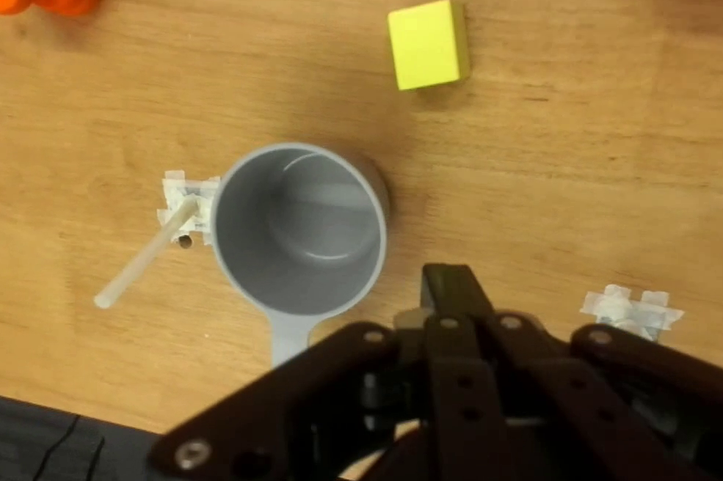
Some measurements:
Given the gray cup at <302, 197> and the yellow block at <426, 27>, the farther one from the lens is the gray cup.
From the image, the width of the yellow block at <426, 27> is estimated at 34mm.
